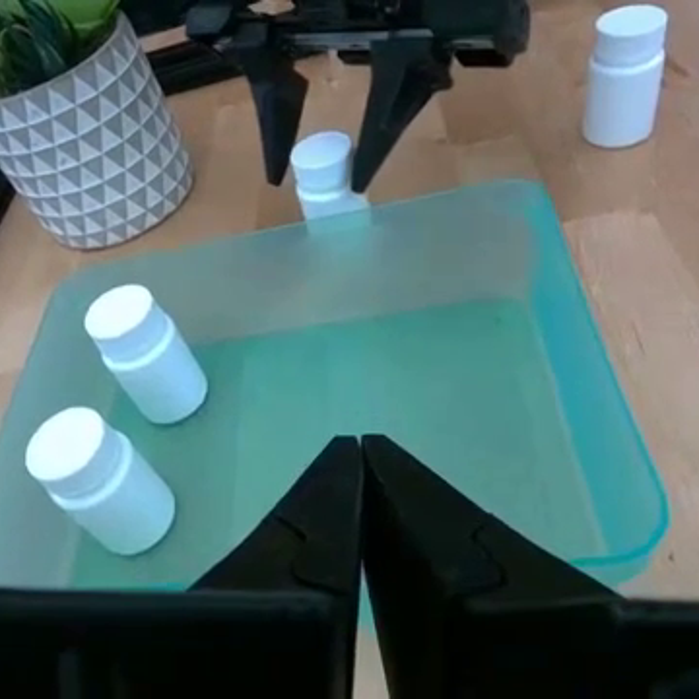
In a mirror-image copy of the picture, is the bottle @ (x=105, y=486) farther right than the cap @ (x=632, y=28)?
yes
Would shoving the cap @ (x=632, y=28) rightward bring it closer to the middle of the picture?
no
